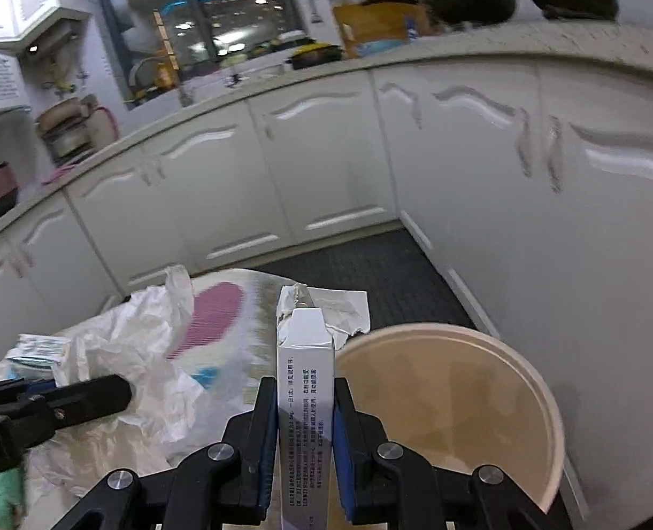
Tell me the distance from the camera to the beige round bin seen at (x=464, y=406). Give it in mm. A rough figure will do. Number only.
353
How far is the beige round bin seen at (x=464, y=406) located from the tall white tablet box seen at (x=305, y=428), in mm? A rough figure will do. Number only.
332
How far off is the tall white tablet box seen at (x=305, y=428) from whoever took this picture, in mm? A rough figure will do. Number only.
98
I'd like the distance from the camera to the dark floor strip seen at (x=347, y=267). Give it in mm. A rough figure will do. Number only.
1295
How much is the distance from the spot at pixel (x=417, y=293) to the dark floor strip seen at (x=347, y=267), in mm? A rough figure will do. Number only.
329
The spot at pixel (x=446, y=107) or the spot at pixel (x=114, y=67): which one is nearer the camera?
spot at pixel (x=446, y=107)
